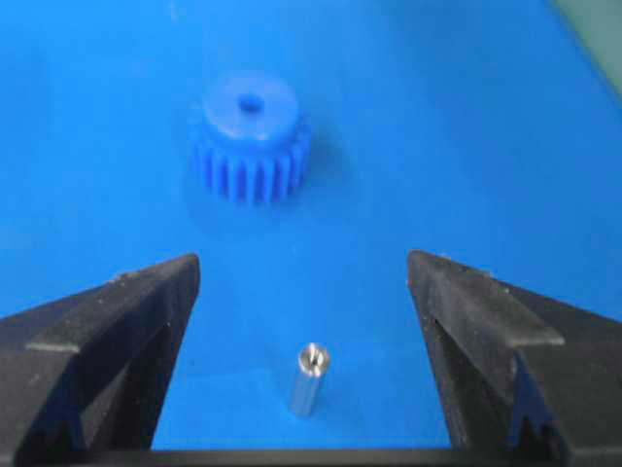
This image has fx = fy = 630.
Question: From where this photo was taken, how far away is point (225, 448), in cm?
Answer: About 25.6 cm

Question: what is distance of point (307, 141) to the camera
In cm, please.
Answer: About 32.7 cm

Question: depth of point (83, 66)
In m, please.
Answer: About 0.384 m

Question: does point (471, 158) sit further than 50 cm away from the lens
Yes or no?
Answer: No

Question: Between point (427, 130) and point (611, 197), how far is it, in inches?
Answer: About 4.4 in

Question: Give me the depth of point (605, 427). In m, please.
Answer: About 0.076 m

